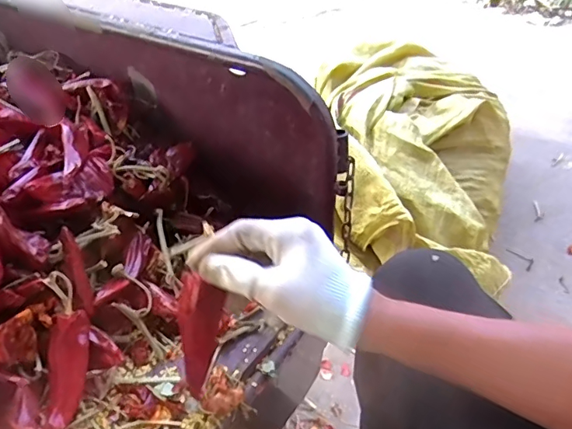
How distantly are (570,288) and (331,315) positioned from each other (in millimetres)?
928

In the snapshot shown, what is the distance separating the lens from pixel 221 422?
1.343 ft

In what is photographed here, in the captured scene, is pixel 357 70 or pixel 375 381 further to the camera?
pixel 357 70

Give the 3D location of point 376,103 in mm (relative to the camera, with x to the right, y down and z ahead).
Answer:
(194, -237, 1020)

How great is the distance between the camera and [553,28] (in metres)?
2.156

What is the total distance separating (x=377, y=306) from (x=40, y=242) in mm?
305

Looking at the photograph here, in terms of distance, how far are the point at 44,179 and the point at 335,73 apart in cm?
79.7

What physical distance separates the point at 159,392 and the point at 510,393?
0.928 ft

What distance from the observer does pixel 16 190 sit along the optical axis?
1.446 ft

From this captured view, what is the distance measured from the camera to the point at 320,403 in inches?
33.49

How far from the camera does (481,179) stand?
3.334 feet

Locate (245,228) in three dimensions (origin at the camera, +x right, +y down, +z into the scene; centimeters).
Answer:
(-2.9, 1.0, 34.8)

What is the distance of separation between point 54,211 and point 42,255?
0.154ft

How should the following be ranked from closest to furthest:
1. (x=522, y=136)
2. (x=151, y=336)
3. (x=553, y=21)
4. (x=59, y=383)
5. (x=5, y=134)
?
1. (x=59, y=383)
2. (x=151, y=336)
3. (x=5, y=134)
4. (x=522, y=136)
5. (x=553, y=21)

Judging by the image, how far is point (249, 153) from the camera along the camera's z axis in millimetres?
545

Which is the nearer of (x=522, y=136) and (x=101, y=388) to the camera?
(x=101, y=388)

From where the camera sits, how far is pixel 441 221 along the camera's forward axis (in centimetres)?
92.5

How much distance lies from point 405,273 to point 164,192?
27.6 centimetres

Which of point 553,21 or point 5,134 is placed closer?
point 5,134

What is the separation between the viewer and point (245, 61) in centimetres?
44.5

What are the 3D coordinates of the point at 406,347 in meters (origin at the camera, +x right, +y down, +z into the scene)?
(0.084, 0.093, 0.334)

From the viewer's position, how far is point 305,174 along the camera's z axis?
500mm

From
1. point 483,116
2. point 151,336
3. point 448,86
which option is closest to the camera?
point 151,336
